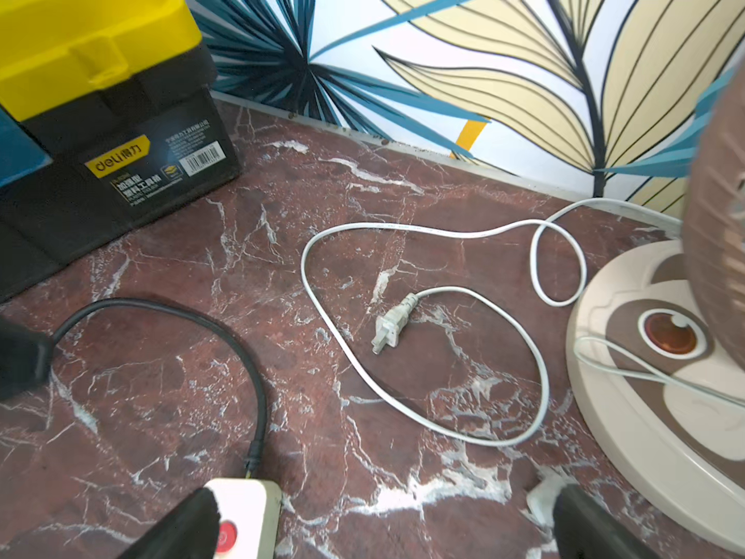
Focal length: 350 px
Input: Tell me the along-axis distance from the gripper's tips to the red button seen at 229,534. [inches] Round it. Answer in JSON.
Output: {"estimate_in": 3}
